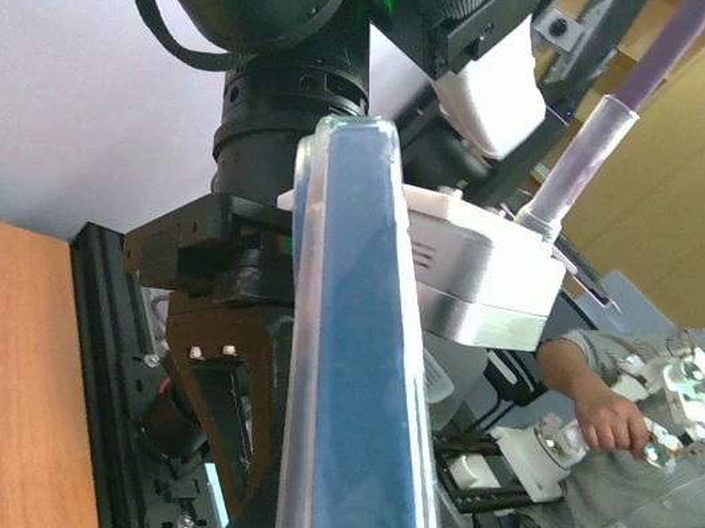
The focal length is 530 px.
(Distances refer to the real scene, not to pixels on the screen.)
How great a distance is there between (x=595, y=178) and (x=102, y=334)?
3208 millimetres

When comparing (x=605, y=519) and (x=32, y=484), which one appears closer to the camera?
(x=32, y=484)

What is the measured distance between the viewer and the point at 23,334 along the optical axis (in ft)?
1.588

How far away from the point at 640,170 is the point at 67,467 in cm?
328.3

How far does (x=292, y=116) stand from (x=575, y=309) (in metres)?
2.843

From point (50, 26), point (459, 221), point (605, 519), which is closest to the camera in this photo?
point (459, 221)

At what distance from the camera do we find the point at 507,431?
3.427ft

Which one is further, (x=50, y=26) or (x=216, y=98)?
(x=216, y=98)

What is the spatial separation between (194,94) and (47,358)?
0.332 m

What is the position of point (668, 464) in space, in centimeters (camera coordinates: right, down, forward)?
(49.3, 31.3, 81.7)

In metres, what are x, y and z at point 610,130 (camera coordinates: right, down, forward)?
(0.067, -0.035, 0.137)

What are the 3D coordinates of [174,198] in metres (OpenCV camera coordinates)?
(-0.238, -0.088, 0.696)

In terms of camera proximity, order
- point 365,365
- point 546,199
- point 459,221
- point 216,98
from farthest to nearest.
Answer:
1. point 216,98
2. point 546,199
3. point 459,221
4. point 365,365

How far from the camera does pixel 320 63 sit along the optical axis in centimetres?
18.8

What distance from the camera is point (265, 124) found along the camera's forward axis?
0.178m

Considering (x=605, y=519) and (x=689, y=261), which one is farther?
(x=689, y=261)

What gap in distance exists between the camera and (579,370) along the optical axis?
35.99 inches

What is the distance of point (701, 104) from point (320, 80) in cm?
336.9

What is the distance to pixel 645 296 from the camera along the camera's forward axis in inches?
110.78

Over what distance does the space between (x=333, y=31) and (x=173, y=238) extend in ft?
0.329

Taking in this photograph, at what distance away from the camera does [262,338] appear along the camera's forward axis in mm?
148

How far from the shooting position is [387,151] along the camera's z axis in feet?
0.285

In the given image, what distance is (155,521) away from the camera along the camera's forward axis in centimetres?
43.0
